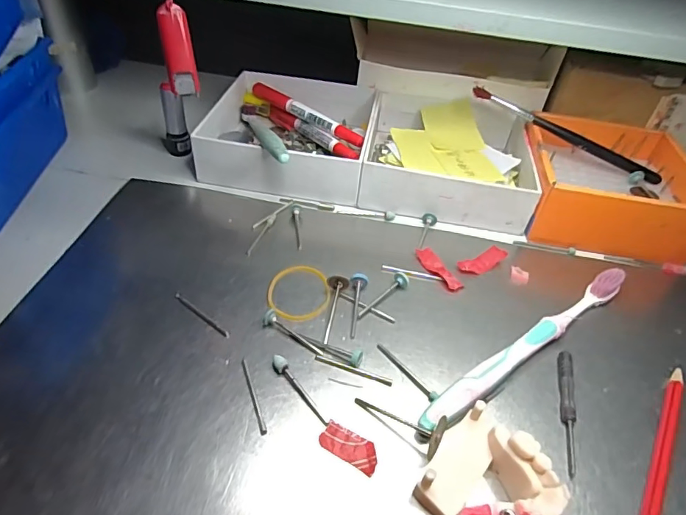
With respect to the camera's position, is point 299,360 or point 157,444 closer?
point 157,444

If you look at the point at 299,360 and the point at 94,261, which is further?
the point at 94,261

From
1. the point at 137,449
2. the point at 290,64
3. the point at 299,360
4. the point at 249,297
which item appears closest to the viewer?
the point at 137,449

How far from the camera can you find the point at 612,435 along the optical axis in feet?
0.785

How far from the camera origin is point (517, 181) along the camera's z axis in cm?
39.5

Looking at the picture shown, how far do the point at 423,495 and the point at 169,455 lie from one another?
11.6cm

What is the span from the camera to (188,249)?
0.320m

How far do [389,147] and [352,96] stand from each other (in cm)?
8.3

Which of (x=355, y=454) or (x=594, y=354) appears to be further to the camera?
(x=594, y=354)

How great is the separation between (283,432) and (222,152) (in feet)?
0.721

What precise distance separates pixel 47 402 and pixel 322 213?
0.211 m

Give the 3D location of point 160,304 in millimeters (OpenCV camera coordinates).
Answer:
(-109, 28, 279)

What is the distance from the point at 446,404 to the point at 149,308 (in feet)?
0.580

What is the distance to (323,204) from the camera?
368 mm

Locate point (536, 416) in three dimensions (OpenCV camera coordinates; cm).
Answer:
(10.0, 8.3, 24.4)

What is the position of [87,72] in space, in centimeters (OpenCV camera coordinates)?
(-26.3, -19.1, 48.4)

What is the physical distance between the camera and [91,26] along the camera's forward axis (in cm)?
46.1

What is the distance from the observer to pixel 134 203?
35.7 cm

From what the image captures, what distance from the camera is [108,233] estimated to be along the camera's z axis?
12.92 inches

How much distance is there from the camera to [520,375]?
10.32 inches

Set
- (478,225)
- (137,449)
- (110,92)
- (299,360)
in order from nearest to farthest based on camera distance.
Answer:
(137,449) < (299,360) < (478,225) < (110,92)

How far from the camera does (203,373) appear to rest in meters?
0.248

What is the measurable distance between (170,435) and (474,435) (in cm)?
14.4
